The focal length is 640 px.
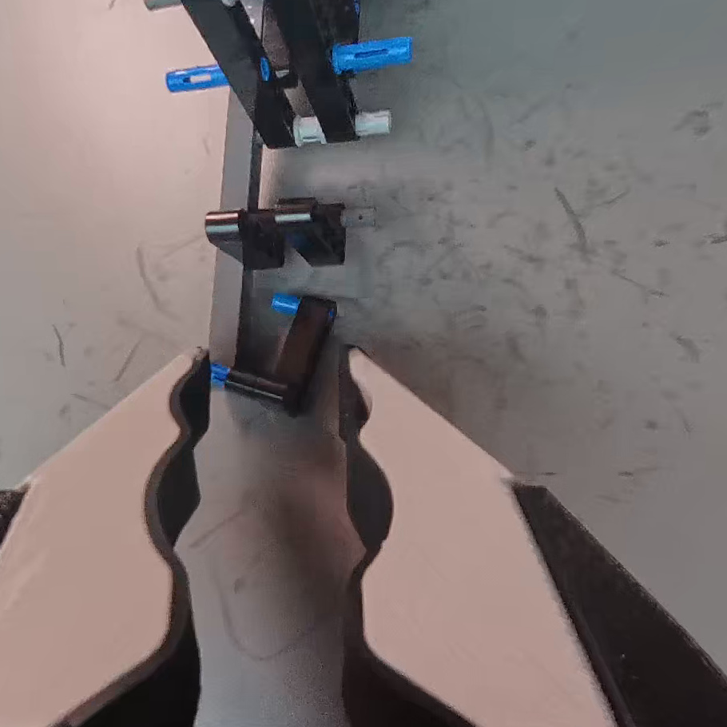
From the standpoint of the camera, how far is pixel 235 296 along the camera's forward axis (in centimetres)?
16.5

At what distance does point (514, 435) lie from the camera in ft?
0.492

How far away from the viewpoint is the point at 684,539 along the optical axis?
0.449 ft

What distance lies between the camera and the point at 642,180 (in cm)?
16.4

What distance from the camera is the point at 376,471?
0.101 m

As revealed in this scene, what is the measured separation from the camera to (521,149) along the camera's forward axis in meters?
0.173
